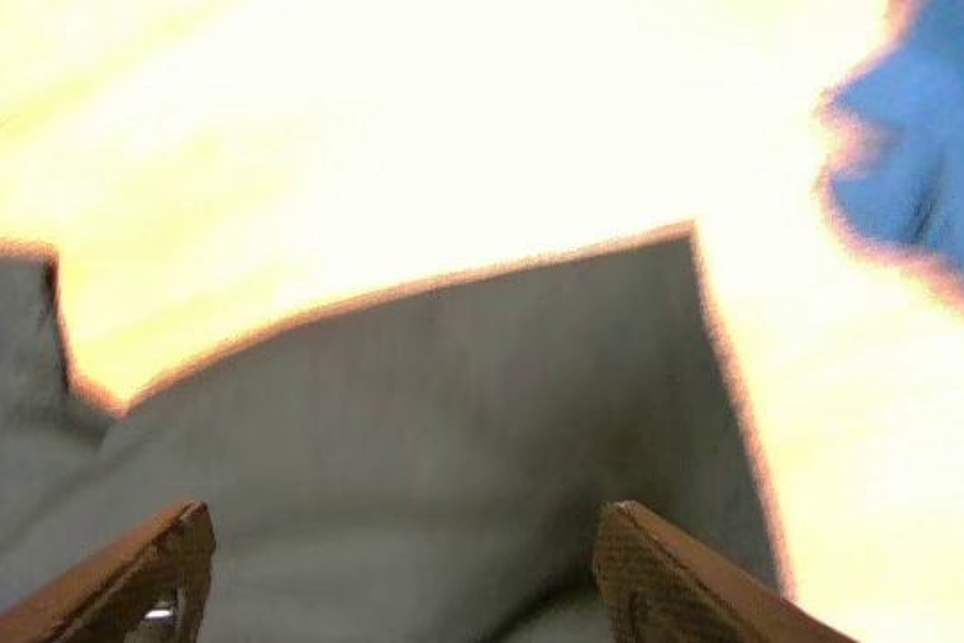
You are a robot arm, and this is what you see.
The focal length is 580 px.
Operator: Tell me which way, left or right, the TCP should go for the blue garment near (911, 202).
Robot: Right
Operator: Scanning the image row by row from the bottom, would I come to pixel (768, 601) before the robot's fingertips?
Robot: Yes
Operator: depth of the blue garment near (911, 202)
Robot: About 8.6 inches
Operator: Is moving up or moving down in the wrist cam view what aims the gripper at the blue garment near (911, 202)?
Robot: Up
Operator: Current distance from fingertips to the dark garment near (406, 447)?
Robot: About 7.5 inches
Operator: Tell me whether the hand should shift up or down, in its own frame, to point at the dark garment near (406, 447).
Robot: Down
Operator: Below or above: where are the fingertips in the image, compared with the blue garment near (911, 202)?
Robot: Below
